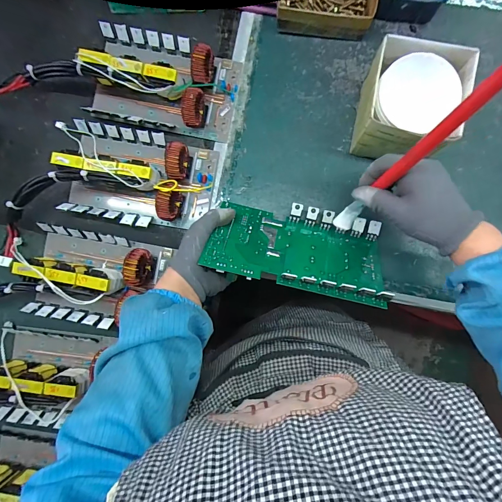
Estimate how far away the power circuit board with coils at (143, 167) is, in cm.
44.6
